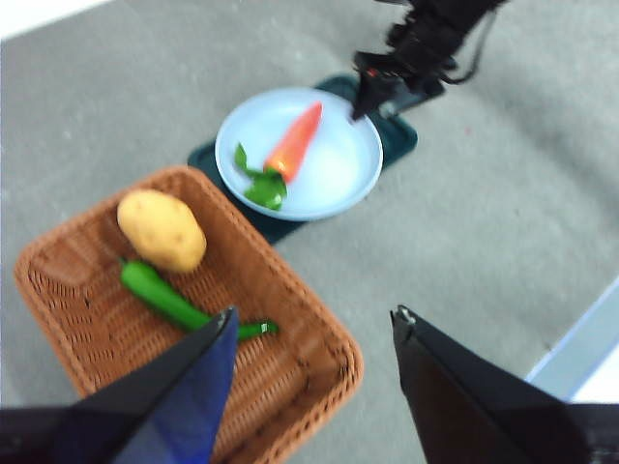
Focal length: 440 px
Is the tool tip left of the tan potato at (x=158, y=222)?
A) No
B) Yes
A
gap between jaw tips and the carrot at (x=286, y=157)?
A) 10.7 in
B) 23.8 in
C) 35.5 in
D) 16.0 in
D
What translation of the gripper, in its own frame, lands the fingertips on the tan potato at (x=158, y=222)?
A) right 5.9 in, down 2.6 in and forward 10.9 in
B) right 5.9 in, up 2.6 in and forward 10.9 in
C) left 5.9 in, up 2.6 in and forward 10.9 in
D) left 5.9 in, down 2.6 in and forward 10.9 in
D
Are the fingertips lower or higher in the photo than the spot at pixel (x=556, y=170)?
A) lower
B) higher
A
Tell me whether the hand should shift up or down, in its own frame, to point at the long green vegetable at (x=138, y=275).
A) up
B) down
B
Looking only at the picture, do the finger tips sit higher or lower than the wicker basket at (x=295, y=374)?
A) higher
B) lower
A
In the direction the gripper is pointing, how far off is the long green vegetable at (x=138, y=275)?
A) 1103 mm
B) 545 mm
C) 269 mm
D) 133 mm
C
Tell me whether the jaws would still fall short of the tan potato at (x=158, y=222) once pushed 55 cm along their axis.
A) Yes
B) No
B
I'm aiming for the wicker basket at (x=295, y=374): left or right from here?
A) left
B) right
A
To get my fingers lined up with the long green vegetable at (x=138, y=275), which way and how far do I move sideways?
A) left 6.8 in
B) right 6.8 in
A
